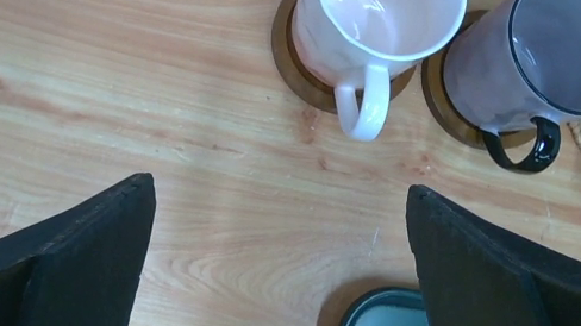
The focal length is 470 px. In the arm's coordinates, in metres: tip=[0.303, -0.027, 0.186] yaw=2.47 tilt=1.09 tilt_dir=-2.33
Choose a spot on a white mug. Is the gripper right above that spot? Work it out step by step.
White mug: pixel (381, 5)
Where the gripper would land: (238, 211)
Error right in the picture ≈ 0.094 m
Error up in the picture ≈ 0.148 m
Picture right, in the arm's axes = (cos(yaw), sin(yaw)) = (cos(2.47), sin(2.47)) = (-0.783, 0.622)
Picture up, in the arm's axes = (-sin(yaw), cos(yaw)) = (-0.622, -0.783)
Move = error right × picture right + error up × picture up = 0.094 × (-0.783, 0.622) + 0.148 × (-0.622, -0.783) = (-0.166, -0.057) m
Target = tip + move = (0.303, -0.027) + (-0.166, -0.057) = (0.137, -0.084) m
Distance to move = √((-0.166)² + (-0.057)²) = 0.176 m
Lined up (within 0.02 m)? 0.176 ≥ 0.02, so no
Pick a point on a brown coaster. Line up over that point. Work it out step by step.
Brown coaster: pixel (314, 93)
Where the gripper would land: (238, 211)
Error right in the picture ≈ 0.049 m
Error up in the picture ≈ 0.083 m
Picture right, in the arm's axes = (cos(yaw), sin(yaw)) = (cos(2.47), sin(2.47)) = (-0.783, 0.622)
Picture up, in the arm's axes = (-sin(yaw), cos(yaw)) = (-0.622, -0.783)
Move = error right × picture right + error up × picture up = 0.049 × (-0.783, 0.622) + 0.083 × (-0.622, -0.783) = (-0.090, -0.035) m
Target = tip + move = (0.303, -0.027) + (-0.090, -0.035) = (0.213, -0.062) m
Distance to move = √((-0.090)² + (-0.035)²) = 0.097 m
Already lined up (within 0.02 m)? 0.097 ≥ 0.02, so no
